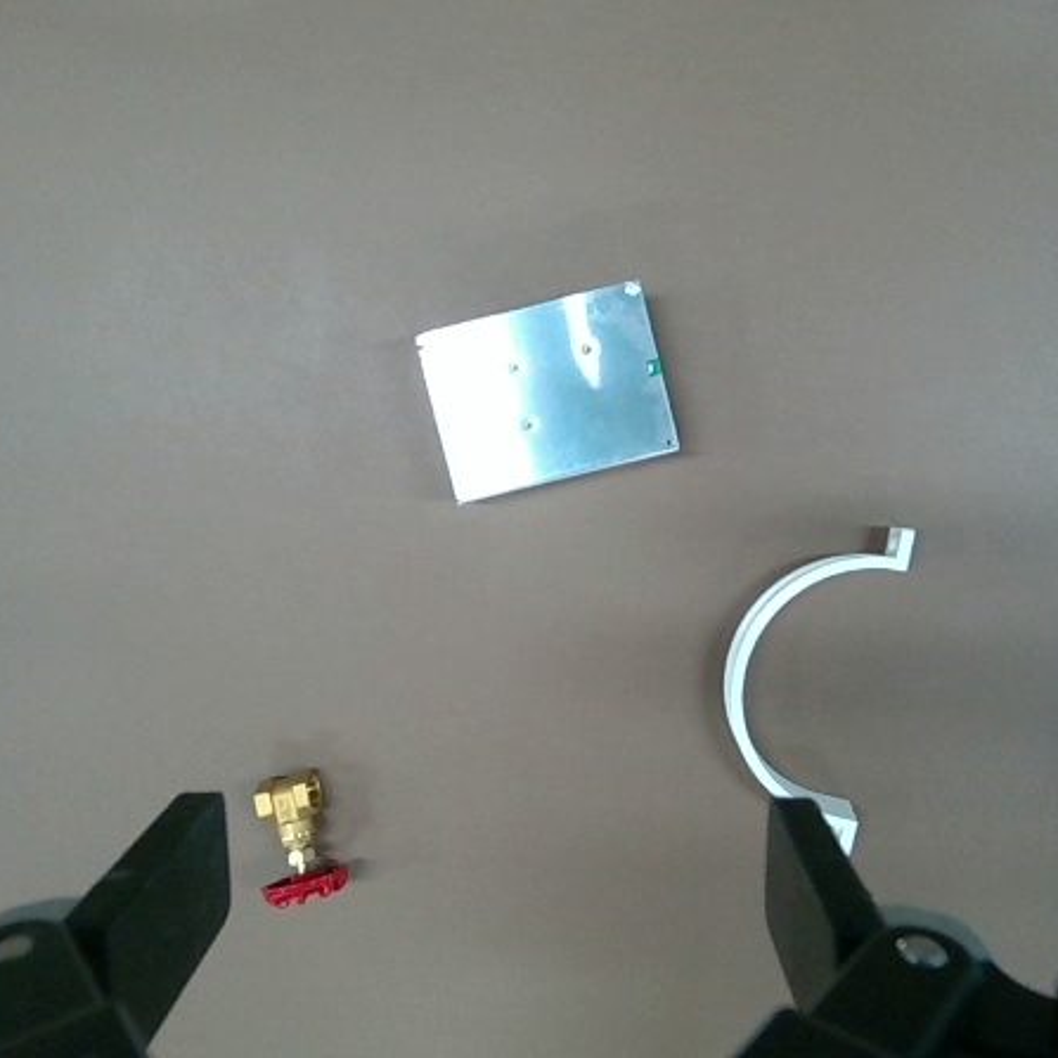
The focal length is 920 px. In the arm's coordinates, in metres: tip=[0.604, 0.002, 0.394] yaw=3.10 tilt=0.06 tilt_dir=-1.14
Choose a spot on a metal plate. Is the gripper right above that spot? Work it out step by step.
Metal plate: at (550, 389)
Spot straight below the gripper: (556, 576)
Error right in the image: about -0.001 m
Error up in the image: about 0.111 m
Image right, in the arm's axes = (cos(yaw), sin(yaw)) = (cos(3.10), sin(3.10)) = (-0.999, 0.042)
Image up, in the arm's axes = (-sin(yaw), cos(yaw)) = (-0.042, -0.999)
Move = error right * image right + error up * image up = -0.001 * (-0.999, 0.042) + 0.111 * (-0.042, -0.999) = (-0.004, -0.111) m
New position = tip + move = (0.604, 0.002) + (-0.004, -0.111) = (0.600, -0.109) m
Distance to move = sqrt((-0.004)^2 + (-0.111)^2) = 0.111 m
Lined up (within 0.02 m)? 0.111 >= 0.02, so no
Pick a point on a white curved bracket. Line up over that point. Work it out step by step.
White curved bracket: at (813, 573)
Spot straight below the gripper: (556, 576)
Error right in the image: about 0.150 m
Error up in the image: about 0.001 m
Image right, in the arm's axes = (cos(yaw), sin(yaw)) = (cos(3.10), sin(3.10)) = (-0.999, 0.042)
Image up, in the arm's axes = (-sin(yaw), cos(yaw)) = (-0.042, -0.999)
Move = error right * image right + error up * image up = 0.150 * (-0.999, 0.042) + 0.001 * (-0.042, -0.999) = (-0.150, 0.005) m
New position = tip + move = (0.604, 0.002) + (-0.150, 0.005) = (0.454, 0.007) m
Distance to move = sqrt((-0.150)^2 + 0.005^2) = 0.150 m
Already lined up (within 0.02 m)? 0.150 >= 0.02, so no
